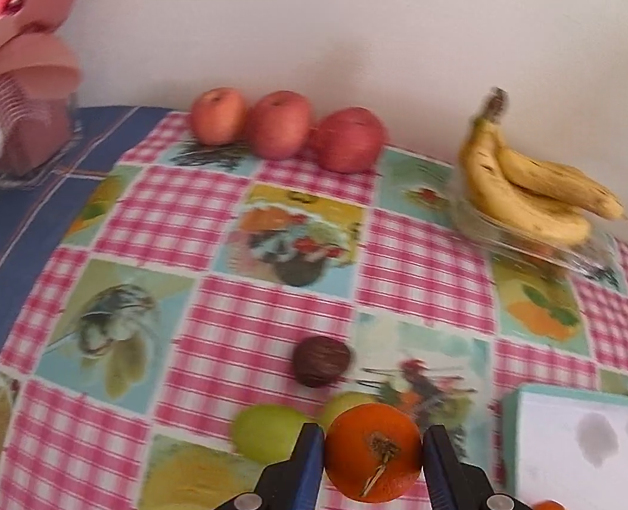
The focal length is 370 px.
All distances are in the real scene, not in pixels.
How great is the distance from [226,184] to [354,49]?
0.711 ft

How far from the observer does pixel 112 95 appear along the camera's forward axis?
474 mm

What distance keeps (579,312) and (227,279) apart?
353mm

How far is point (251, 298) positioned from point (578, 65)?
442 millimetres

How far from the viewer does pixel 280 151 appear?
388mm

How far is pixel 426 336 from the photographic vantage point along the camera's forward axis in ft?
0.903

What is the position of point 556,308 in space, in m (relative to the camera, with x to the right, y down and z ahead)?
(0.245, 0.045, 0.310)

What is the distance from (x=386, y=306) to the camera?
289mm

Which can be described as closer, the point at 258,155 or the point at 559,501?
the point at 559,501

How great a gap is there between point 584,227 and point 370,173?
0.807 feet

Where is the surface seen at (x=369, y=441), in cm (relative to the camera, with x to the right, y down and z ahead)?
(1.7, 5.9, 10.4)

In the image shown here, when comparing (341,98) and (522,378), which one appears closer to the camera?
(522,378)

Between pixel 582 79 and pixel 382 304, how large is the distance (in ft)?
1.211

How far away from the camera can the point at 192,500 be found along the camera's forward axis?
18.4cm

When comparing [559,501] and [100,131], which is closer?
[559,501]

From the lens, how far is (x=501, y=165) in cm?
32.3

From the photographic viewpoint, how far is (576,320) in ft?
0.997

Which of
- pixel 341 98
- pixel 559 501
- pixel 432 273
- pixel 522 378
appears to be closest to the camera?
pixel 559 501

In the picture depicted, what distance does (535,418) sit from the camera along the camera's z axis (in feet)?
0.767

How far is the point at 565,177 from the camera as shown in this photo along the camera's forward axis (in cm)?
31.0

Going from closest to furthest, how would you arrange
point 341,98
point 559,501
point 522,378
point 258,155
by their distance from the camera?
point 559,501 → point 522,378 → point 258,155 → point 341,98

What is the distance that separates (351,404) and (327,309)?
9.2cm

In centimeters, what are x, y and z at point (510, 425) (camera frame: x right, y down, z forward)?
(14.1, 11.9, 21.5)
